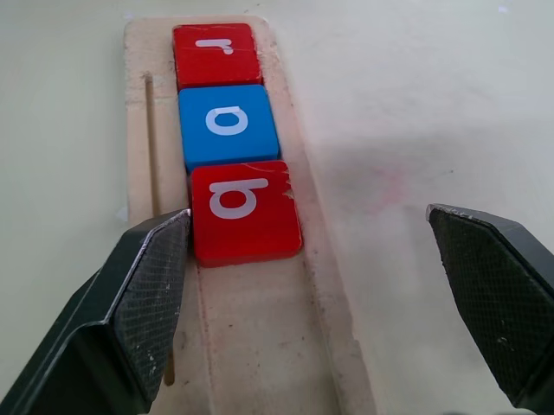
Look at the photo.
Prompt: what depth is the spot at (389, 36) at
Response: The camera is 15.6cm from the spot at (389, 36).

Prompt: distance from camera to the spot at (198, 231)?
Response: 9.7cm.

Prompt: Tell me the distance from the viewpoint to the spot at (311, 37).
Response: Looks like 15.1cm.

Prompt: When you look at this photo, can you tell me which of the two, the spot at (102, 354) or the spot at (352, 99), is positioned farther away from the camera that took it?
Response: The spot at (352, 99) lies farther out.

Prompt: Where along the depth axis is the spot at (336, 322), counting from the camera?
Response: It's roughly 9.4cm from the lens.

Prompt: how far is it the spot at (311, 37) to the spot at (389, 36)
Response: The distance is about 3.7cm.

